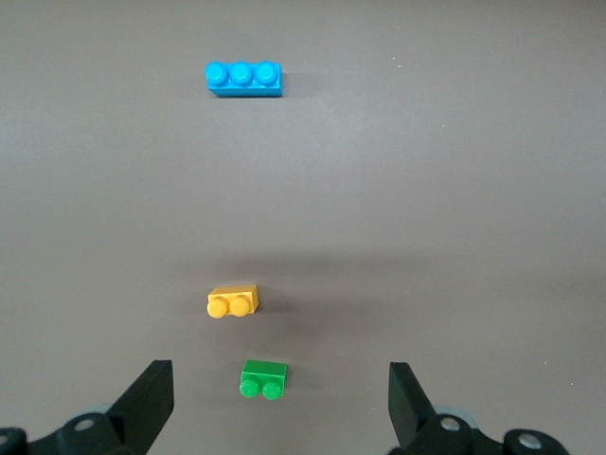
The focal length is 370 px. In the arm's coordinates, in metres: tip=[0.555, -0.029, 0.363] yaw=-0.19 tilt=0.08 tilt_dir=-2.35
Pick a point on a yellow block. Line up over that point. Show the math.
Yellow block: pixel (239, 300)
Going straight down, the gripper lands at: (310, 234)
Error right in the image ≈ -0.097 m
Error up in the image ≈ -0.081 m
Image right, in the arm's axes = (cos(yaw), sin(yaw)) = (cos(-0.19), sin(-0.19)) = (0.982, -0.189)
Image up, in the arm's axes = (-sin(yaw), cos(yaw)) = (0.189, 0.982)
Move = error right · image right + error up · image up = -0.097 · (0.982, -0.189) + (-0.081) · (0.189, 0.982) = (-0.111, -0.061) m
Target = tip + move = (0.555, -0.029) + (-0.111, -0.061) = (0.444, -0.090) m
Length of the move = √((-0.111)² + (-0.061)²) = 0.127 m
Lined up before moving (within 0.02 m)? 0.127 ≥ 0.02, so no
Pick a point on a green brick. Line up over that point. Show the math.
Green brick: pixel (261, 376)
Going straight down, the gripper lands at: (310, 234)
Error right in the image ≈ -0.072 m
Error up in the image ≈ -0.198 m
Image right, in the arm's axes = (cos(yaw), sin(yaw)) = (cos(-0.19), sin(-0.19)) = (0.982, -0.189)
Image up, in the arm's axes = (-sin(yaw), cos(yaw)) = (0.189, 0.982)
Move = error right · image right + error up · image up = -0.072 · (0.982, -0.189) + (-0.198) · (0.189, 0.982) = (-0.108, -0.181) m
Target = tip + move = (0.555, -0.029) + (-0.108, -0.181) = (0.447, -0.210) m
Length of the move = √((-0.108)² + (-0.181)²) = 0.211 m
Lined up before moving (within 0.02 m)? 0.211 ≥ 0.02, so no
